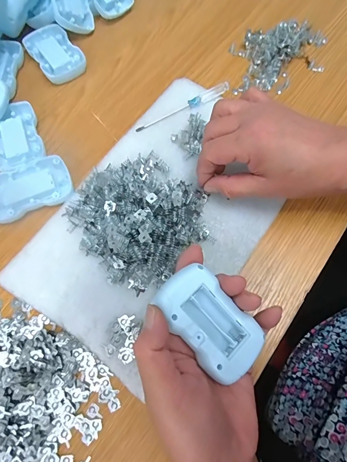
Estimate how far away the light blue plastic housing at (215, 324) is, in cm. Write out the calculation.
Edges: (168, 278), (250, 368)
Actual span ≈ 9.3 cm
Span in pixels = √((250 − 168)² + (368 − 278)²) = 122 px
Focal length ≈ 290 px
Distance = focal length × actual span ÷ span in pixels = 290 × 9.3 ÷ 122 = 22.1 cm
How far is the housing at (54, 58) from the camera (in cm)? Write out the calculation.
Edges: (37, 29), (75, 78)
Actual span ≈ 8.1 cm
Span in pixels = √((75 − 37)² + (78 − 29)²) = 62 px
Distance = focal length × actual span ÷ span in pixels = 290 × 8.1 ÷ 62 = 37.9 cm
